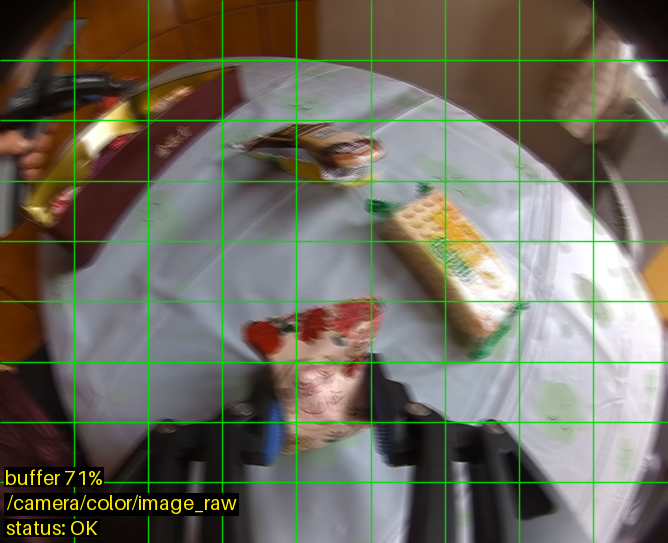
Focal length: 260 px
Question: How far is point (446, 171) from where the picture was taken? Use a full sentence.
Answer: The camera sees point (446, 171) at a depth of 18.4 centimetres.

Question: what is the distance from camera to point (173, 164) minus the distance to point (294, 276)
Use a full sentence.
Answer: The additional distance from the camera to point (173, 164), beyond point (294, 276), is 4.7 centimetres.

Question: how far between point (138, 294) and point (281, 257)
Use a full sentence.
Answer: The straight-line distance between point (138, 294) and point (281, 257) is 9.8 centimetres.

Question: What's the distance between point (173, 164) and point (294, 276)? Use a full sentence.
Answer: The real-world distance between point (173, 164) and point (294, 276) is approximately 17.5 centimetres.

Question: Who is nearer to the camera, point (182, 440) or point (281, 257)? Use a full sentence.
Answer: In this photo, of point (182, 440) and point (281, 257), the one closer to the camera is point (182, 440).

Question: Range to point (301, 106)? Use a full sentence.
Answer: The distance between the lens and point (301, 106) is 22.5 centimetres.

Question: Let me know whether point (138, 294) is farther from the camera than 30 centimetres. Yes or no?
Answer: No.

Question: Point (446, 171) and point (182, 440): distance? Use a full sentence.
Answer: Point (446, 171) and point (182, 440) sit about 24.2 centimetres from each other.

